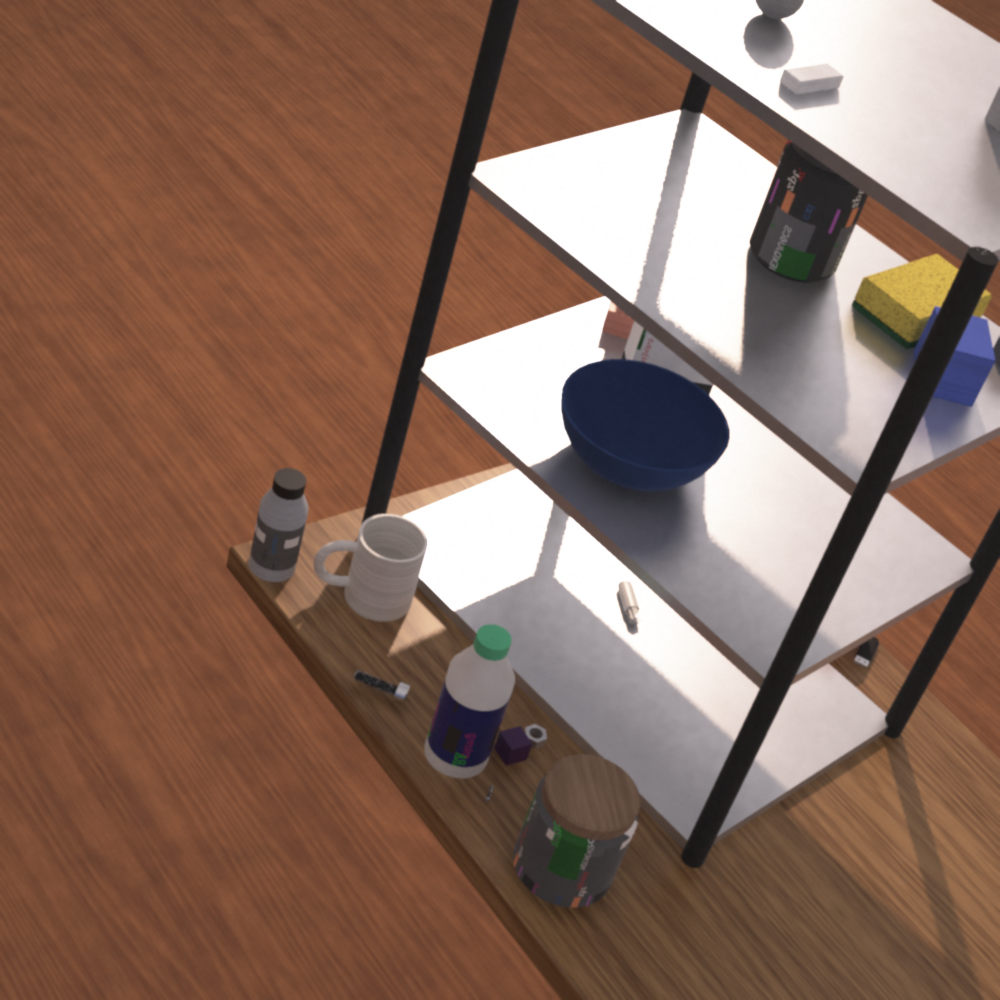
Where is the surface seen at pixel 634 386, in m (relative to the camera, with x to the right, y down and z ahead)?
(0.123, -0.103, 1.668)

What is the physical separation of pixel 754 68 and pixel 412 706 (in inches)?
25.84

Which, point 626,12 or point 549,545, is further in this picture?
point 549,545

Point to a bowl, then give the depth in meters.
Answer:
[642, 424], 1.669 meters

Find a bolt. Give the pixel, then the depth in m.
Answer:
(385, 686), 1.654 m

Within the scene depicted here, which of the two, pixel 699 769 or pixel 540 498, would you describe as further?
pixel 540 498

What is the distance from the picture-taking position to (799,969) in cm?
153.9

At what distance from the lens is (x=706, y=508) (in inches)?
63.57

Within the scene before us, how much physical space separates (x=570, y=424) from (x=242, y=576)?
1.268 ft

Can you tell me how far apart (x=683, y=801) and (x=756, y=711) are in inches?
7.68

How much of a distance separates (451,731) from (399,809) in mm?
999

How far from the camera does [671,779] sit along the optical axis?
1.650 meters

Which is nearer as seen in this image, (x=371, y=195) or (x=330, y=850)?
(x=330, y=850)

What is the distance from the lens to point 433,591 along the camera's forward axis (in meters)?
1.763

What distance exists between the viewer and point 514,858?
1.543 metres

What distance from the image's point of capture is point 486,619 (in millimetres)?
1750

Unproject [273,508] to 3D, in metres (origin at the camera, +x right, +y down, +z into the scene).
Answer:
(-0.209, 0.008, 1.687)

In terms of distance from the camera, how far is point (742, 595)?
153.8 cm

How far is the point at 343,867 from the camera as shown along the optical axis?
8.025 feet
